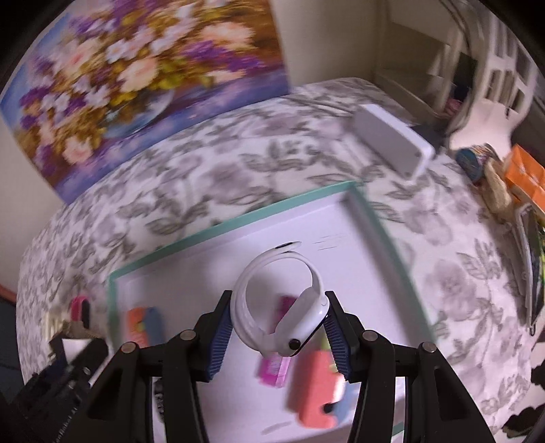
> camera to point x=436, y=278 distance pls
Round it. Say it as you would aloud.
Seventeen centimetres.
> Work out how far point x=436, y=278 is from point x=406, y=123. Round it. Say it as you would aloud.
Twenty-six centimetres.
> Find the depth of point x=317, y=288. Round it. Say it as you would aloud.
Ten centimetres.
